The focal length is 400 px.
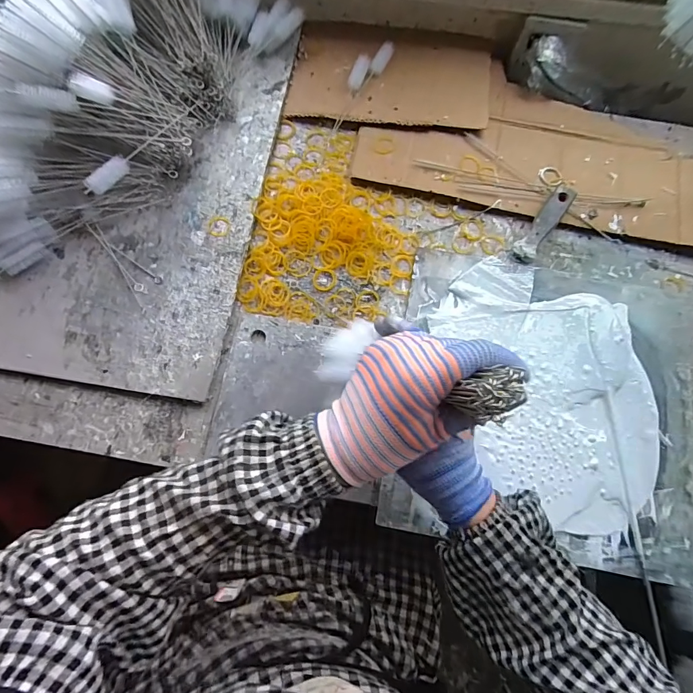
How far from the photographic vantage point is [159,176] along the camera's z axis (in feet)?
1.68

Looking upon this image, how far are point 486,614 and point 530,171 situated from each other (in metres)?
0.52

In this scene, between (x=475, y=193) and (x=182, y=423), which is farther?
(x=475, y=193)

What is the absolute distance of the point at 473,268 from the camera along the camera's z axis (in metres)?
0.51

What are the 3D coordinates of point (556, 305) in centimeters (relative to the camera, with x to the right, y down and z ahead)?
(26.0, -5.1, 50.0)

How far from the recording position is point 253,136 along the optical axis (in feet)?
1.79

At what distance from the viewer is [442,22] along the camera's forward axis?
0.57 m

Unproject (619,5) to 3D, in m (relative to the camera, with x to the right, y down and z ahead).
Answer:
(0.346, -0.433, 0.511)

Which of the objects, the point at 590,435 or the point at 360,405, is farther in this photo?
the point at 590,435

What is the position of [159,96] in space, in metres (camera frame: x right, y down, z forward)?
(-0.226, -0.303, 0.487)

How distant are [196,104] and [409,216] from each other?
0.31 m

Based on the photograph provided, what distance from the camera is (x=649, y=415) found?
1.525 ft

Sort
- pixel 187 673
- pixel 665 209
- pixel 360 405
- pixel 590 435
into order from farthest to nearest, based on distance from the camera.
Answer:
pixel 665 209 > pixel 590 435 > pixel 187 673 > pixel 360 405

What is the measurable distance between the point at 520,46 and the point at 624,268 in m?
0.34

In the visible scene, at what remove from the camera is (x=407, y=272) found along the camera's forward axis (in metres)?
0.52

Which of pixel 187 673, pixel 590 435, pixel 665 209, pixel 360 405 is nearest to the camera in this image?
pixel 360 405

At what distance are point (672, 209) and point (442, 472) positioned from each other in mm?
488

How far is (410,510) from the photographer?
0.44 m

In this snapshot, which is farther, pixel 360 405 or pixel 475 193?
pixel 475 193

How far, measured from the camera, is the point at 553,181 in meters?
0.54

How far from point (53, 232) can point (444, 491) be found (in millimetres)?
530

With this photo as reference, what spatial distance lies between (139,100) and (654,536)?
29.78 inches

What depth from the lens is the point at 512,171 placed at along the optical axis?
1.784 ft
